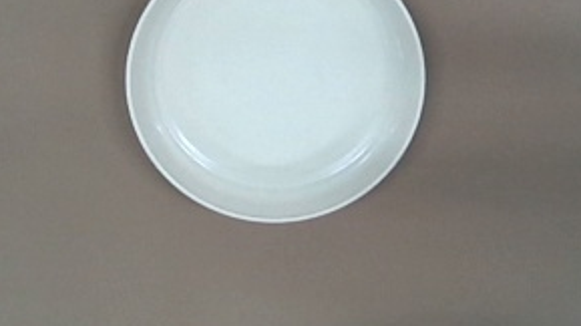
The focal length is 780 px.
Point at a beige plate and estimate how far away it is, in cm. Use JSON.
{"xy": [278, 79], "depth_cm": 53.6}
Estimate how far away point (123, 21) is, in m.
0.525
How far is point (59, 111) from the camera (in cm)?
54.3
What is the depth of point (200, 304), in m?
0.593
